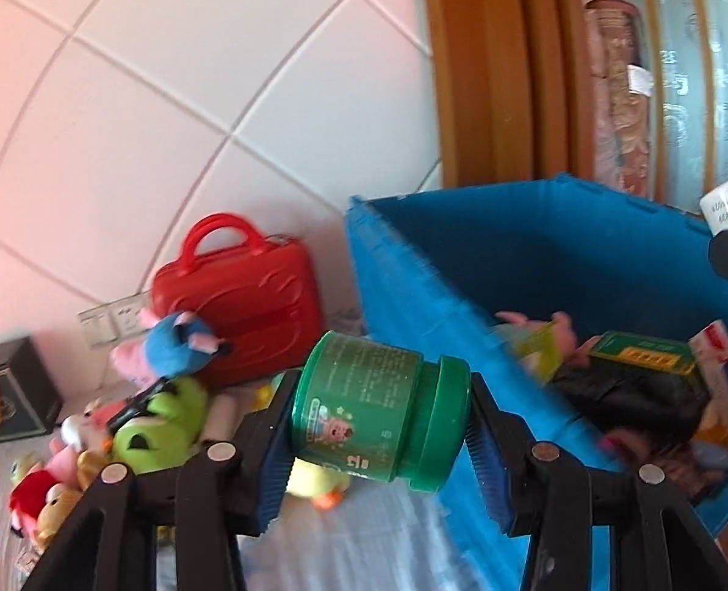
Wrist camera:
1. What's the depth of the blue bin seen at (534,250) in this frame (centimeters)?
63.4 cm.
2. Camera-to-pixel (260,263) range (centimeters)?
58.4 cm.
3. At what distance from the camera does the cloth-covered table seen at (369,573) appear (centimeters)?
32.6 cm.
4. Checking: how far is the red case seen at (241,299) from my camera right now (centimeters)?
57.8 cm.
